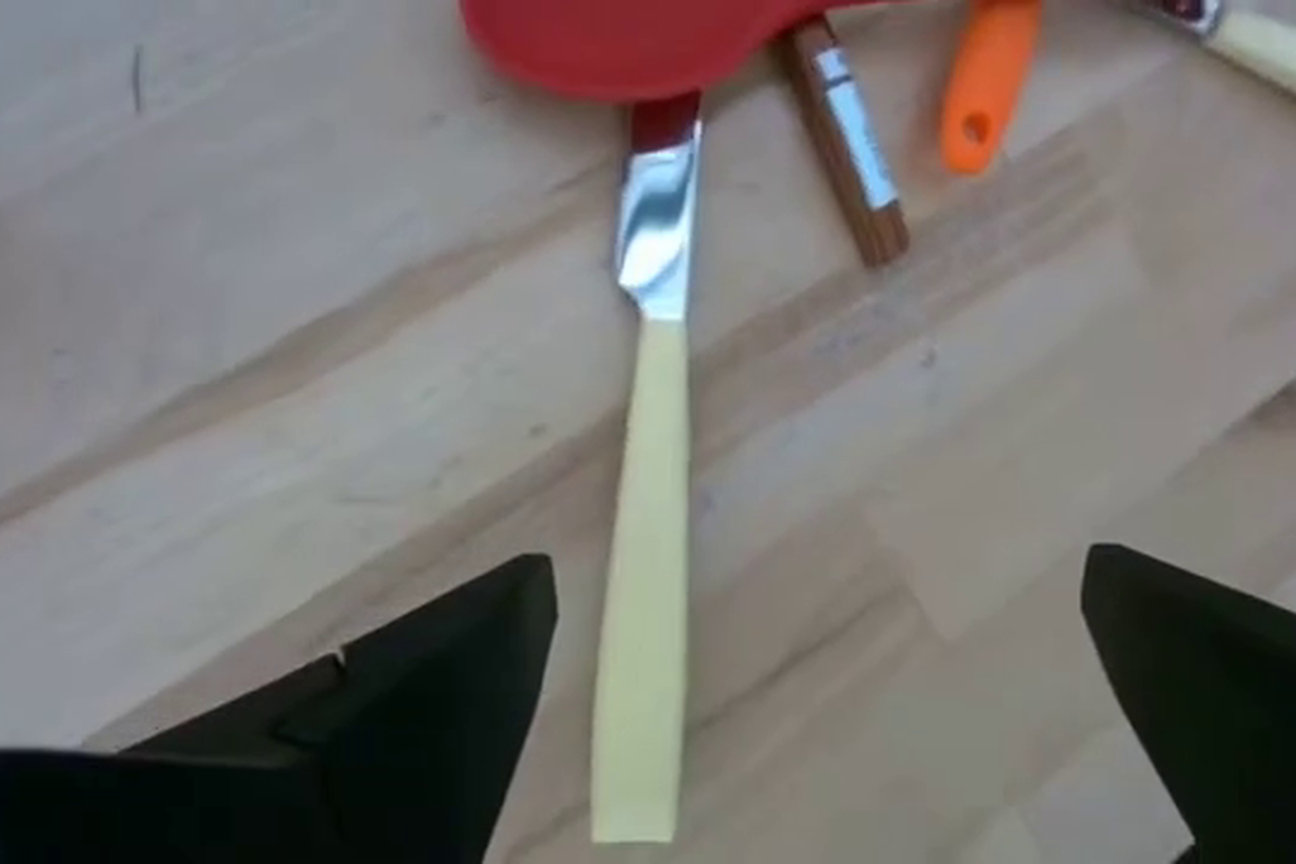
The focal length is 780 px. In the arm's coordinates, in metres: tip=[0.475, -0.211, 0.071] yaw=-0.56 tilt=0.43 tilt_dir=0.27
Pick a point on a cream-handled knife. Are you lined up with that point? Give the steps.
Cream-handled knife: pixel (644, 507)
Where the gripper would land: (698, 514)
Offset right in the image ≈ -0.014 m
Offset up in the image ≈ 0.003 m
Image right, in the arm's axes = (cos(yaw), sin(yaw)) = (cos(-0.56), sin(-0.56)) = (0.847, -0.531)
Image up, in the arm's axes = (-sin(yaw), cos(yaw)) = (0.531, 0.847)
Move = offset right × image right + offset up × image up = -0.014 × (0.847, -0.531) + 0.003 × (0.531, 0.847) = (-0.010, 0.010) m
Goal = tip + move = (0.475, -0.211) + (-0.010, 0.010) = (0.465, -0.201) m
Distance to move = √((-0.010)² + 0.010²) = 0.014 m
Lined up (within 0.02 m)? 0.014 < 0.02, so yes
